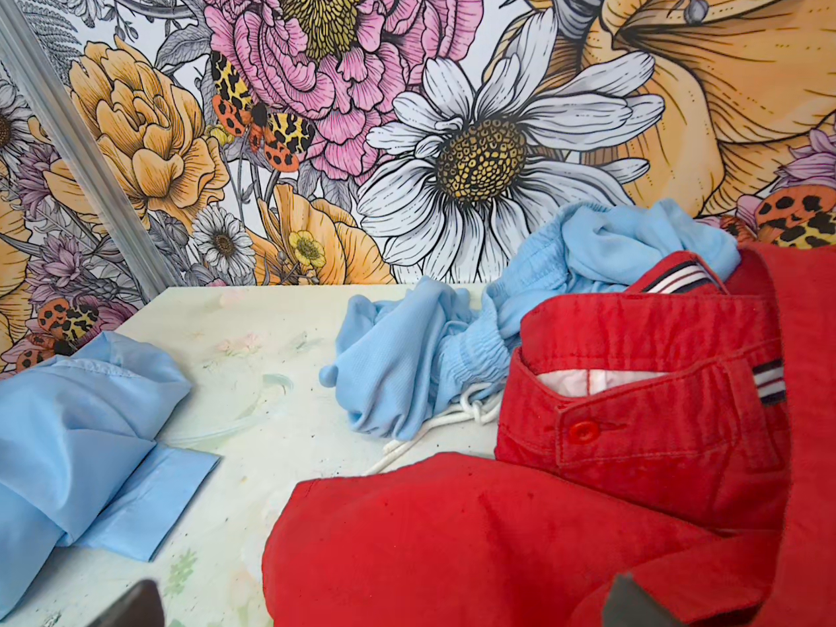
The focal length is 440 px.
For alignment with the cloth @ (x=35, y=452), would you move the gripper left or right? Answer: That's left.
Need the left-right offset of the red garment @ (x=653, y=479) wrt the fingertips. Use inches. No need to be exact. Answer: Just about 6 inches right.
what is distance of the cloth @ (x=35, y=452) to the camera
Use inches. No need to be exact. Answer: It's about 15 inches away.
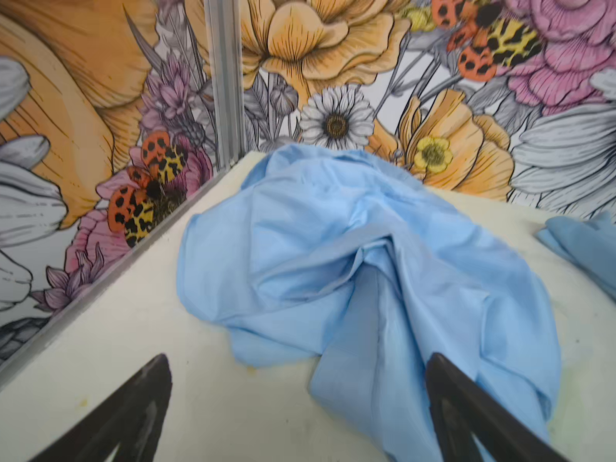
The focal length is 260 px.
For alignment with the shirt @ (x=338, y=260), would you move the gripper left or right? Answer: That's right.
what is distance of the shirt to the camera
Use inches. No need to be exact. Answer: It's about 7 inches away.
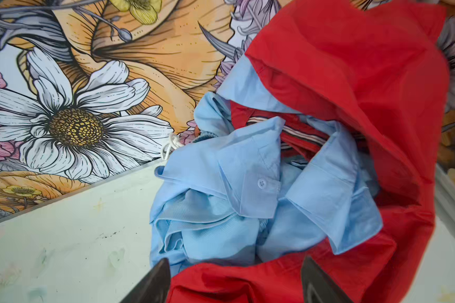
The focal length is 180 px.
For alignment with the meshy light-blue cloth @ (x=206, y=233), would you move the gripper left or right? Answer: That's left.
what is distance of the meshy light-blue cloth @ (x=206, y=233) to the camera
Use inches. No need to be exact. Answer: It's about 9 inches away.
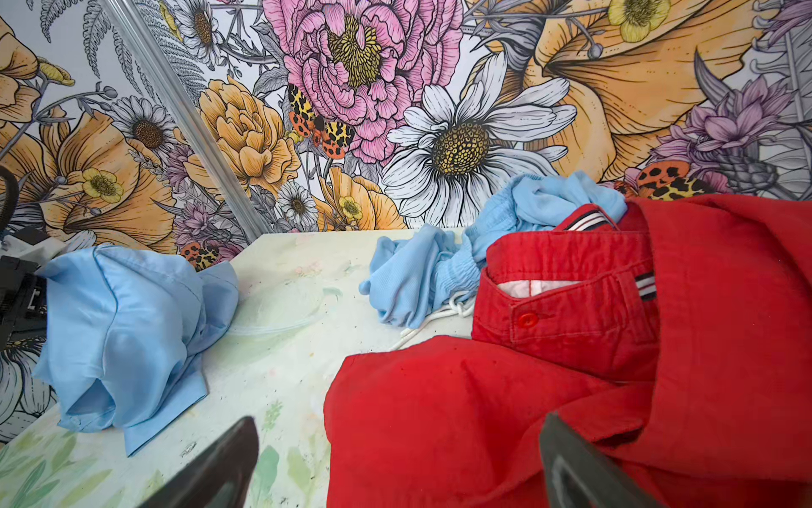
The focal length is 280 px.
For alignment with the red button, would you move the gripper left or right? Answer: That's right.
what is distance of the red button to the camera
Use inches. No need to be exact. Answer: It's about 9 inches away.
